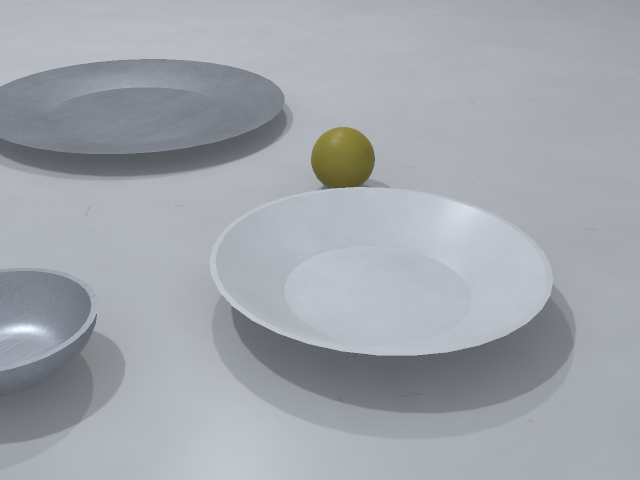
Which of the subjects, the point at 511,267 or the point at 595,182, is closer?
the point at 511,267

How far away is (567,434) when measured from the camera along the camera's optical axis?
1.079ft

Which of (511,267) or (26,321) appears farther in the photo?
(511,267)

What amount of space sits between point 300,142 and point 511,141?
16.7cm

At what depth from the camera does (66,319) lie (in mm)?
377

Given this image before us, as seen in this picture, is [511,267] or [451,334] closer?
[451,334]

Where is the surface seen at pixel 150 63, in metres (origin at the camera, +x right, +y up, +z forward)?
(-0.161, 0.168, 0.758)

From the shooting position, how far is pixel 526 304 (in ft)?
1.241

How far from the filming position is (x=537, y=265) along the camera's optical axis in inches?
16.06

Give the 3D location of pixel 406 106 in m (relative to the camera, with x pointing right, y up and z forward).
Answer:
(0.076, 0.118, 0.704)

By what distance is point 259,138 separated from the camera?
0.627 m

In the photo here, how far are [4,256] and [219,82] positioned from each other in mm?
322

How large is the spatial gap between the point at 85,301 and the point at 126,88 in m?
0.394

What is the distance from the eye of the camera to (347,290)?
419 mm

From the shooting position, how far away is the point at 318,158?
1.709 feet

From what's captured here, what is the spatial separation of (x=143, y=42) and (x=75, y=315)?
57.7 centimetres

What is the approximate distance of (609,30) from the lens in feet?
3.222
